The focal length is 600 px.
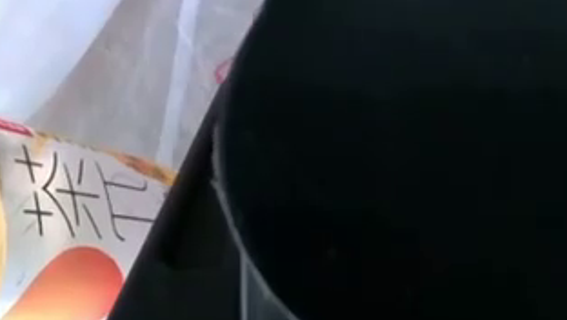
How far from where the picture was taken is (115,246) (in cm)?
19.4

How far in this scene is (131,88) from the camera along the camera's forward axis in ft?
1.03

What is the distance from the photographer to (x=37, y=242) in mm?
169

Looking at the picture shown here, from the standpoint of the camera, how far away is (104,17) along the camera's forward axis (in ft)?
1.02

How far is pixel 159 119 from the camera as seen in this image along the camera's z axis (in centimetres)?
30.6

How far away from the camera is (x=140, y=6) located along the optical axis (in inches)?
12.37

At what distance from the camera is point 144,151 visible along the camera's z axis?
306 millimetres

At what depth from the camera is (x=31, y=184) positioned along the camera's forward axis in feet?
0.56

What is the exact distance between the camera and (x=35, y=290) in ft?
0.56
